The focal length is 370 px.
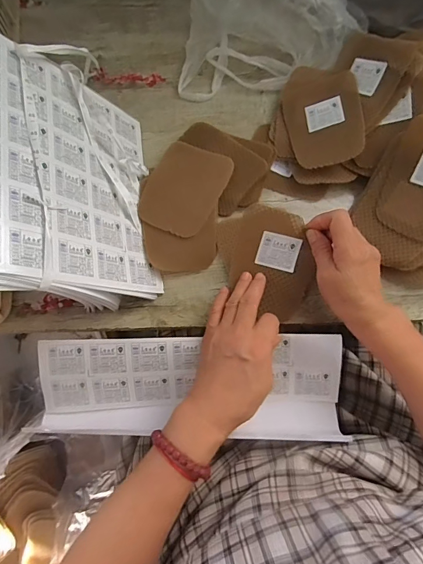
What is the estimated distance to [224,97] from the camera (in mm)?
530

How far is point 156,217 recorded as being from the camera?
0.45m

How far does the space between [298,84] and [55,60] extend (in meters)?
0.31

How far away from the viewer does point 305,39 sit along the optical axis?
53.0 cm

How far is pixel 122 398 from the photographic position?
424mm

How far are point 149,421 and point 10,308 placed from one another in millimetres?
213

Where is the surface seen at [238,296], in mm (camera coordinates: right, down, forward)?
(29, 15, 396)

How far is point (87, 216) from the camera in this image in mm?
385

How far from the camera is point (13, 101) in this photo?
1.141 feet

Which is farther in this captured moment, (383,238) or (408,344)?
(383,238)

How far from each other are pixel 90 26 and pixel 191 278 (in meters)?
0.46

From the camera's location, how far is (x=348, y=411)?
0.47m

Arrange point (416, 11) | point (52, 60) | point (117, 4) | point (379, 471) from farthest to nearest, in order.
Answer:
point (117, 4) → point (416, 11) → point (52, 60) → point (379, 471)

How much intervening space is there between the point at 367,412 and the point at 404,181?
0.926ft

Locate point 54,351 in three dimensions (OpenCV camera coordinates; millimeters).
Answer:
(-172, 76, 409)

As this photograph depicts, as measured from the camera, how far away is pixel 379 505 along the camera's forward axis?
0.27 meters

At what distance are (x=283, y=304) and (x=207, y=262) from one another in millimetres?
106

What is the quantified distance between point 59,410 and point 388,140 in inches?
19.64

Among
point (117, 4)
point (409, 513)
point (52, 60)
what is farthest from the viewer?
point (117, 4)

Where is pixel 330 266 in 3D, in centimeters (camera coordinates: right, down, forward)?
(12.1, -1.6, 37.5)

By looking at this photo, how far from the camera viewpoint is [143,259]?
0.44 m

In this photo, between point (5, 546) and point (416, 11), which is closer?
point (416, 11)
